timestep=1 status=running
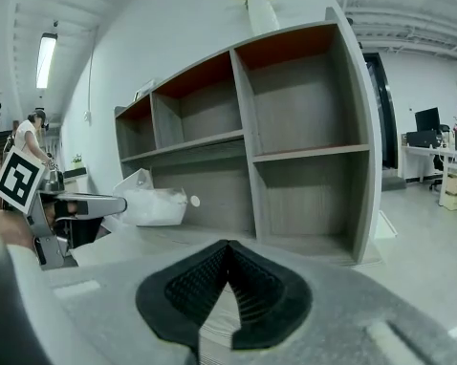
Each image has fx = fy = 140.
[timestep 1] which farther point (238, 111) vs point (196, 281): point (238, 111)
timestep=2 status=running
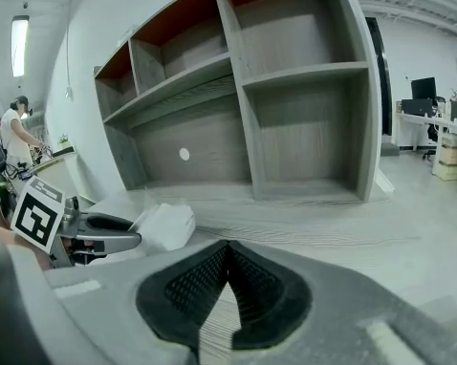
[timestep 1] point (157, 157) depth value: 0.623 m
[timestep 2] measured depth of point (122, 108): 0.397 m
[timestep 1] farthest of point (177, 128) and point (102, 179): point (102, 179)
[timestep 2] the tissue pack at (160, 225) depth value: 0.246 m
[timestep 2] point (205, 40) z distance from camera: 0.322 m
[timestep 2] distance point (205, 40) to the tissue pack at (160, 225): 0.515 m
